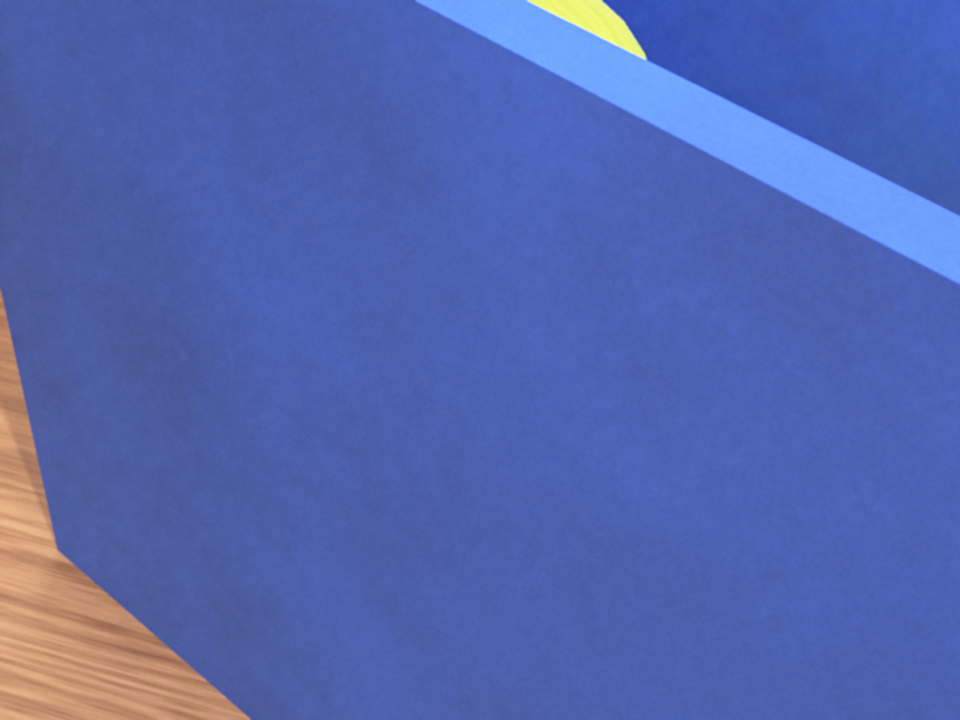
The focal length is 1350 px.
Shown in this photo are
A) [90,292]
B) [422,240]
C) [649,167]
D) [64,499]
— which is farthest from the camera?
[64,499]

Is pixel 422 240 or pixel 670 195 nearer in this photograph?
pixel 670 195

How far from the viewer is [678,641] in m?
0.20

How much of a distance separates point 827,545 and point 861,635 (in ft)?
0.05

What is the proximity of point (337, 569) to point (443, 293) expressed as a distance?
3.48 inches

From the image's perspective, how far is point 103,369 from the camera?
29.2 centimetres

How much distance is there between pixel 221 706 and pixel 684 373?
0.694ft

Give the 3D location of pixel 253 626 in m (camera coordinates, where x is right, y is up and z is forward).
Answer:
(-0.052, -0.061, 0.310)

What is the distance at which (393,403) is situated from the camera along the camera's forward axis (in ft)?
0.73

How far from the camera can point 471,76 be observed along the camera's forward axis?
172mm

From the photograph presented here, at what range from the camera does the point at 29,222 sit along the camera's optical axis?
0.28 meters

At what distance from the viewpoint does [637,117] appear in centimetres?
15.7

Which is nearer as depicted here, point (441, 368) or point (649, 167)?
point (649, 167)

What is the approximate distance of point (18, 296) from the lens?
0.30 m

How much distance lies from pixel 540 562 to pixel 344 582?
0.206 feet

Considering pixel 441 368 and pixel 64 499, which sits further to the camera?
pixel 64 499

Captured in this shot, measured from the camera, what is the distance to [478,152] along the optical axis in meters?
0.18

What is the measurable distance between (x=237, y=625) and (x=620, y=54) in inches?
7.64

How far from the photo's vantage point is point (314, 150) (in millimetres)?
201

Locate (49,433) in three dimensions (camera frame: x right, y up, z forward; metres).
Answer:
(-0.106, -0.018, 0.332)

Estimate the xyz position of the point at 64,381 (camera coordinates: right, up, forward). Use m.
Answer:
(-0.095, -0.005, 0.309)

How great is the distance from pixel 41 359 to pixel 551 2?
0.462 ft

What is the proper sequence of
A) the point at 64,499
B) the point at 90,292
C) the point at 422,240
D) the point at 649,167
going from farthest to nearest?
the point at 64,499 > the point at 90,292 > the point at 422,240 > the point at 649,167
